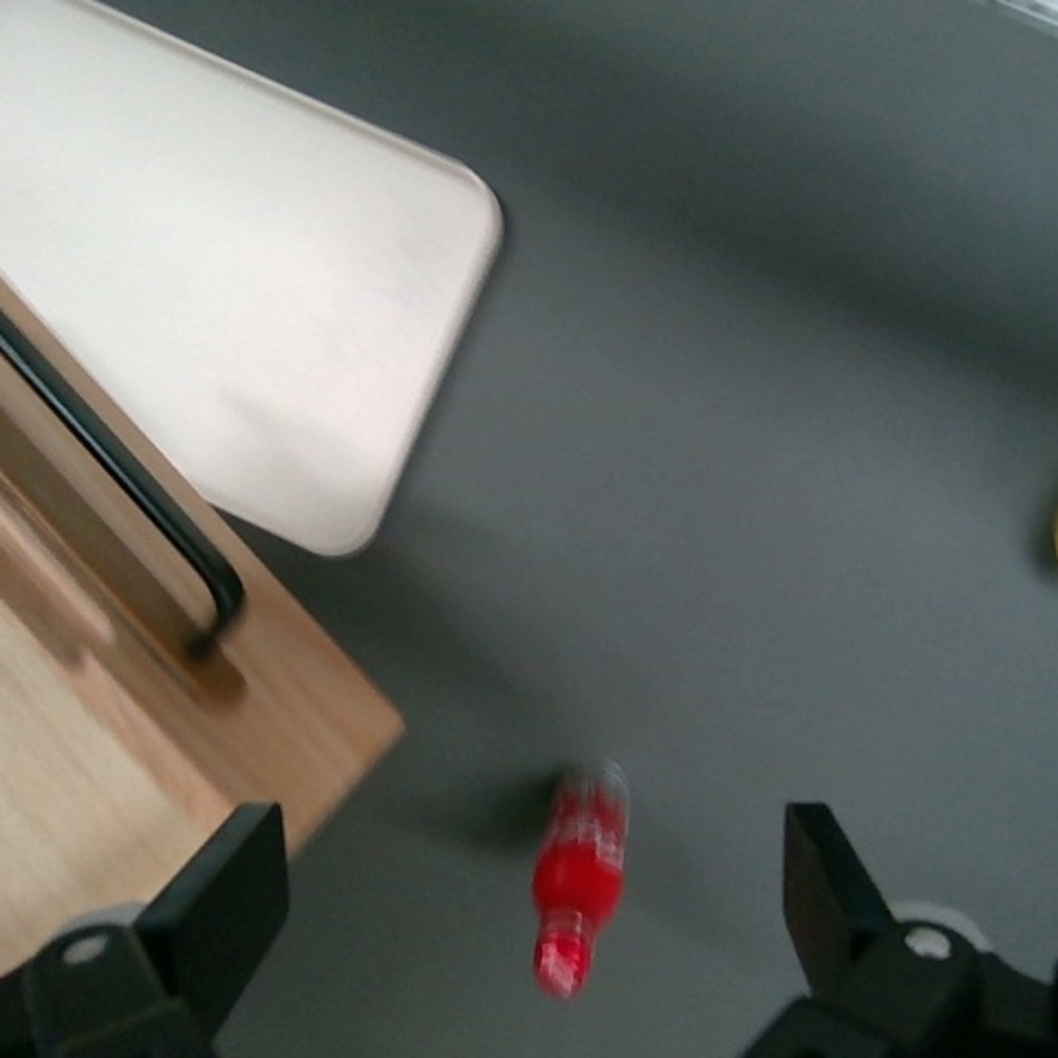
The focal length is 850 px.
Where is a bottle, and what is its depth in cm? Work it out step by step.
Position in the image: (580, 878)
Opposite edges: (534, 879), (624, 883)
Apparent size = sqrt((624 - 534)**2 + (883 - 879)**2) = 90 px
Actual size ~ 5.0 cm
Distance from the camera = focal length * actual size / apparent size = 850 * 5.0 / 90 = 47.2 cm
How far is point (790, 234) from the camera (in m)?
0.536
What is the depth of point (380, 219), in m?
0.552
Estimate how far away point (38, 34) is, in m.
0.551
